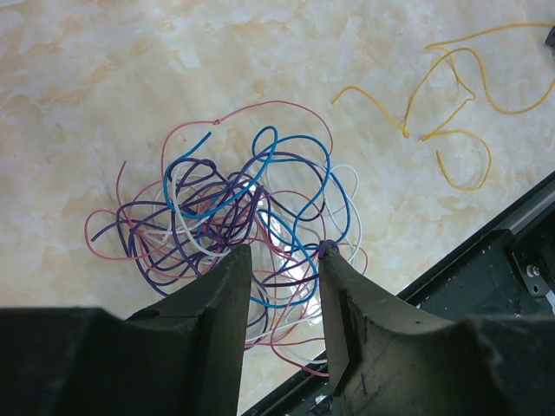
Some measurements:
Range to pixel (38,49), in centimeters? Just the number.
21
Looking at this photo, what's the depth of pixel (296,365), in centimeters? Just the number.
26
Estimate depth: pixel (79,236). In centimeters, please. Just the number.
21
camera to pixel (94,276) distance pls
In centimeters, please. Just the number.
21
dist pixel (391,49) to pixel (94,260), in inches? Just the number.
12
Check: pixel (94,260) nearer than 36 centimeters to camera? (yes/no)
Yes
